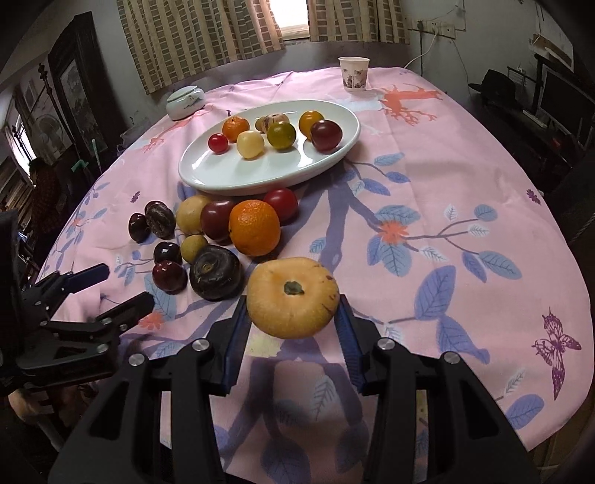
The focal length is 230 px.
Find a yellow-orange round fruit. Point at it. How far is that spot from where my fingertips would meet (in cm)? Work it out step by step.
Where the fingertips would meet: pixel (296, 306), depth: about 12.9 cm
Yellow-orange round fruit: pixel (292, 296), depth: about 10.3 cm
Ahead = object depth - fingertip depth = 10.3 - 12.9 = -2.6 cm
Right of the fingertips: about -0.2 cm
Down from the fingertips: about -1.2 cm
Straight-line distance = sqrt(ahead^2 + right^2 + down^2) = sqrt((-2.6)^2 + (-0.2)^2 + (-1.2)^2) = 2.9 cm
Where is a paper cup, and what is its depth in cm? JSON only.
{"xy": [354, 67], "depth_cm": 38.3}
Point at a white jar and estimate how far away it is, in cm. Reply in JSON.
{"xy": [186, 99], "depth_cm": 53.8}
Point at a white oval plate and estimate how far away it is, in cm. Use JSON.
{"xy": [226, 174], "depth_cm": 28.0}
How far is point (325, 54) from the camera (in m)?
0.869
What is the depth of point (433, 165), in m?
0.220
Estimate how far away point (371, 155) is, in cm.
25.3
